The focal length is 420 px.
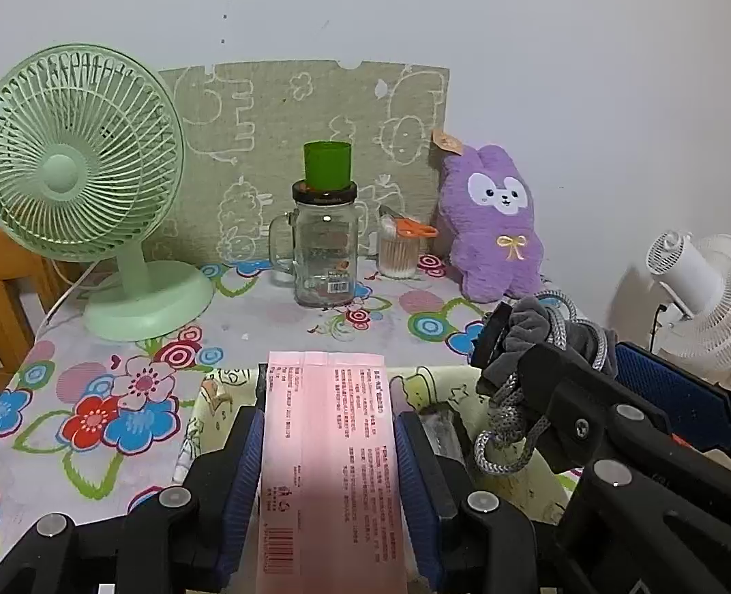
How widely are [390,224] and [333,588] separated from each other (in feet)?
1.614

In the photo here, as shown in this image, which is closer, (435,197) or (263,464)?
(263,464)

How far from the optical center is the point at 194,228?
21.99 inches

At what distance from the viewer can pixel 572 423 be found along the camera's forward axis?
90 millimetres

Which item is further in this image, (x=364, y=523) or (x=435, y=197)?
(x=435, y=197)

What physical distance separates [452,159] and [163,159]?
0.375m

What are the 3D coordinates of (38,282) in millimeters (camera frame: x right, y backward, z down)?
(-489, -492, -27)

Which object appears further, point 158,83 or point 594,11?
point 594,11

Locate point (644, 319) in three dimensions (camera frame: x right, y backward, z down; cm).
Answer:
(67.1, -84.4, 4.7)

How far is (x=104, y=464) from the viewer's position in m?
0.272

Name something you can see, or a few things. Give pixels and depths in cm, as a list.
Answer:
- mint-green desk fan (82, 175): 28.1 cm
- yellow bow (513, 245): 50.8 cm
- flat pink plastic packet (332, 490): 10.1 cm
- green plastic cup (326, 164): 42.4 cm
- floral tablecloth (97, 402): 33.0 cm
- green cartoon-printed board (305, 108): 50.9 cm

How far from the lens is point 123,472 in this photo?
0.883 feet

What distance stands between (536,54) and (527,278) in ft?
1.117

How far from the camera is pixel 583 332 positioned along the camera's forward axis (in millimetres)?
131

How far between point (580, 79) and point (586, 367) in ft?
2.115

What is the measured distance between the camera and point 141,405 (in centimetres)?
33.5

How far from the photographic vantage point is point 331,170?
0.428 meters

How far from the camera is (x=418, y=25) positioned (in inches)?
18.71
